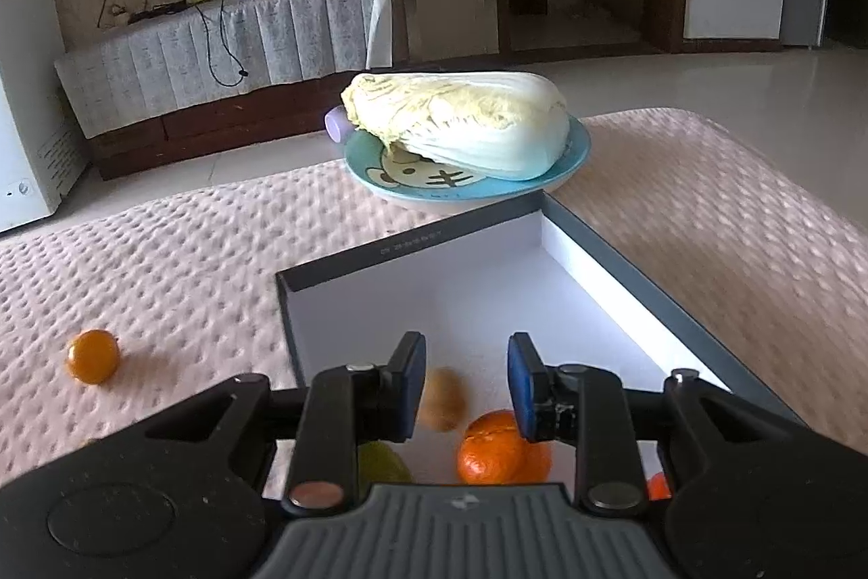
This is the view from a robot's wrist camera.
Query: In the image, should the cabbage move up or down to reach the orange near column 493, row 454?
Result: Down
Query: Which way in the image, up or down, should the robot move the cabbage to put it at the green fruit near column 380, row 466?
Result: Down
Query: When the cabbage is the comparison point, does the orange near column 493, row 454 sit farther from the camera or closer to it?
Result: Closer
Query: hey, quick one: if someone slid the cabbage over to the green fruit near column 380, row 466, would it be getting closer to the camera or farther from it?
Result: Closer
Query: Is the cabbage too wide to be grasped by fingers that can open only to 10 centimeters?
Result: No
